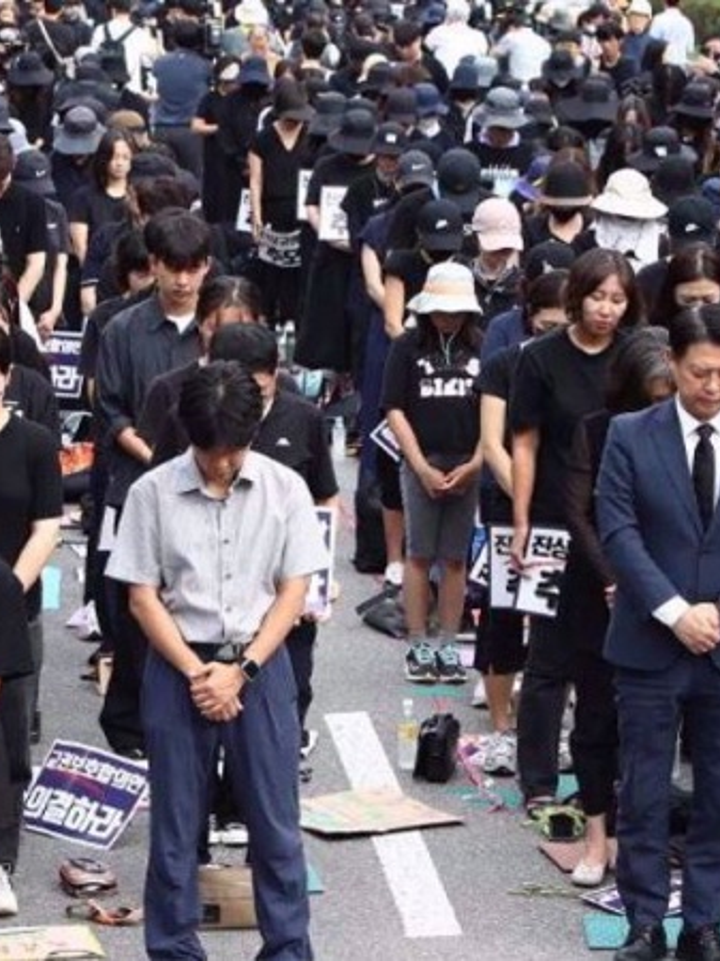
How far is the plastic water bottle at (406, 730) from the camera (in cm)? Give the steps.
Edge pixels: (410, 698), (404, 770)
Real span ≈ 27.8 cm
Span in the image = √((410 − 404)² + (770 − 698)²) = 72 px
Focal length ≈ 3430 px
Distance = focal length × real span ÷ span in the image = 3430 × 27.8 ÷ 72 = 1324.4 cm
